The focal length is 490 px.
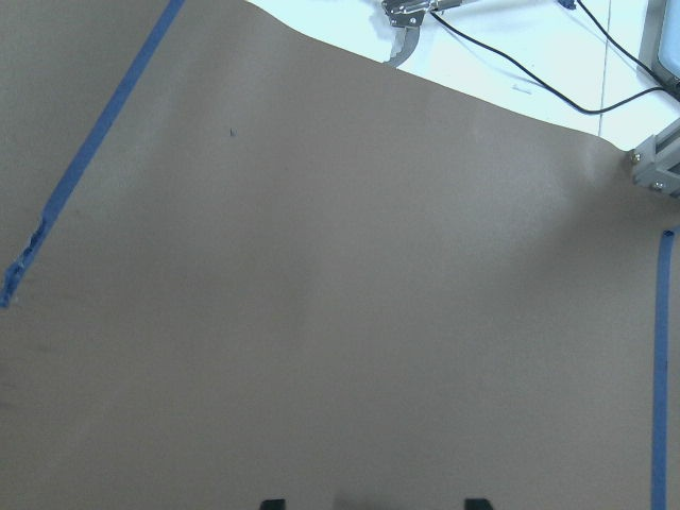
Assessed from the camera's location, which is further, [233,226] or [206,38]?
[206,38]

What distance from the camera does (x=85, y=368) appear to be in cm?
26.8

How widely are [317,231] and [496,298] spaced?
12.6 centimetres

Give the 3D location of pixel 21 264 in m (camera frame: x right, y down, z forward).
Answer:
(-0.182, 0.004, 0.281)

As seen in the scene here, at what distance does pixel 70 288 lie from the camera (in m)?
0.28

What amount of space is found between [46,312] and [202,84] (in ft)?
0.59

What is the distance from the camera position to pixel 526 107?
53.1 cm

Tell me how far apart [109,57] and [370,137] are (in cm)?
18.9

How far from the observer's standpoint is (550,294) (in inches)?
13.09

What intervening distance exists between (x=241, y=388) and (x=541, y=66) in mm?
494

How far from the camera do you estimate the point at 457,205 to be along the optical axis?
1.134ft

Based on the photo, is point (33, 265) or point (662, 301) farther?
point (662, 301)

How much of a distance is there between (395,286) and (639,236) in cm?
19.2

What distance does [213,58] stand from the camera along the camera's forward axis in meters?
0.35

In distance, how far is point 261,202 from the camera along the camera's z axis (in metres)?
0.32

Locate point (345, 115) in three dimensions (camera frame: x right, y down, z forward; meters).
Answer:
(0.004, -0.103, 0.357)

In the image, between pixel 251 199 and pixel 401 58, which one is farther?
pixel 401 58

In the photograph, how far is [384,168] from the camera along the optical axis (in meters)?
0.35

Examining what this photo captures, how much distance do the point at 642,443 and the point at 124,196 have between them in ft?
1.17

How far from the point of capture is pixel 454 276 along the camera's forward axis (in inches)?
12.82

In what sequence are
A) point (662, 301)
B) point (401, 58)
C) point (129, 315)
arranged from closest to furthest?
point (129, 315) < point (662, 301) < point (401, 58)

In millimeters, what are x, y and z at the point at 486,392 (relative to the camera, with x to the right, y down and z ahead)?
(88, 82, 301)

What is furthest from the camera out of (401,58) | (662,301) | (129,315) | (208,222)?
(401,58)
